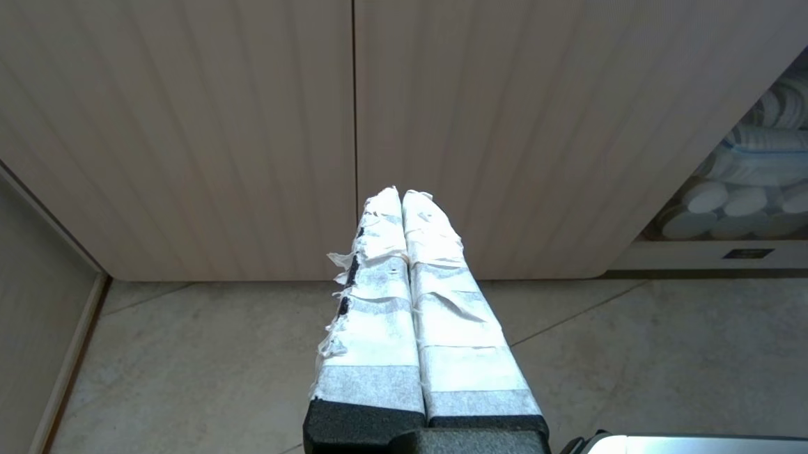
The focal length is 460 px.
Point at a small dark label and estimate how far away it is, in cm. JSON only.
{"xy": [738, 253], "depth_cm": 77.5}
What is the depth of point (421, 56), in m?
0.425
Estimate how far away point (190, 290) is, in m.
0.850
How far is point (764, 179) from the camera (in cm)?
66.6
